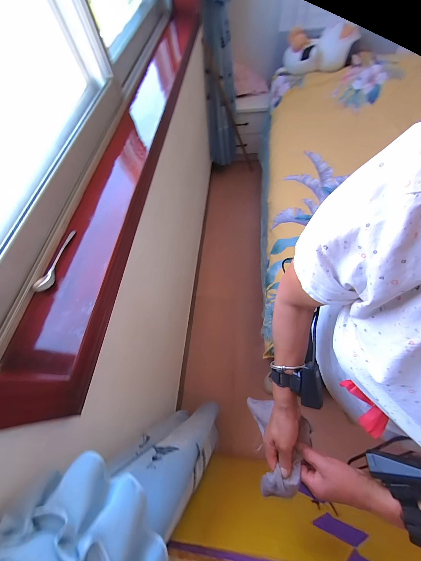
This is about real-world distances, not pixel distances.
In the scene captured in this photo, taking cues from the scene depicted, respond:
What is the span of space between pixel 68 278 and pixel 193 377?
1.157 metres

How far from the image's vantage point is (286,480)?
14.78 inches

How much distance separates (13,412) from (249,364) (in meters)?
1.362

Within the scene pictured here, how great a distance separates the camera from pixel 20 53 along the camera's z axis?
63.4 cm

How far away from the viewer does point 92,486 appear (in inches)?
9.91

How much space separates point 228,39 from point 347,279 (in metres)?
1.554

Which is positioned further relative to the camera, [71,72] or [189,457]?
[71,72]

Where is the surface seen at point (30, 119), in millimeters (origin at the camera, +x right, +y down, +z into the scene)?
(-641, -574, 753)

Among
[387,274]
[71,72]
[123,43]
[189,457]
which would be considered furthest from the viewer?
[123,43]

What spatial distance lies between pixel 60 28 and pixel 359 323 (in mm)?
972

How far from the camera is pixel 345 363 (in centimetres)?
27.4

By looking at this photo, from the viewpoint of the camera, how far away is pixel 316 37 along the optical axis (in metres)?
1.042

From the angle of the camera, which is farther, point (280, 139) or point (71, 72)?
point (280, 139)

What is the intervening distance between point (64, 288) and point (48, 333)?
89 mm

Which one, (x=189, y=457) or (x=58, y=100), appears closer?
(x=189, y=457)

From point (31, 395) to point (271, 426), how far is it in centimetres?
38.7

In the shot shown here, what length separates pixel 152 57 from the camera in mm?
1172

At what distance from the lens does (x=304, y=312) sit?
1.222ft

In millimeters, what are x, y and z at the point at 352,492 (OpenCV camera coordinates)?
(217, 325, 325)

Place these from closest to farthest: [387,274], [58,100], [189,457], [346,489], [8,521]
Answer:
[387,274] → [8,521] → [346,489] → [189,457] → [58,100]

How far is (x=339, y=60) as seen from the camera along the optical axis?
1.147 metres

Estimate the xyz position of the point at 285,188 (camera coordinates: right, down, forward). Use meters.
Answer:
(0.377, -0.465, 1.069)

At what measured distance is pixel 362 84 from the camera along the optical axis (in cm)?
117.1
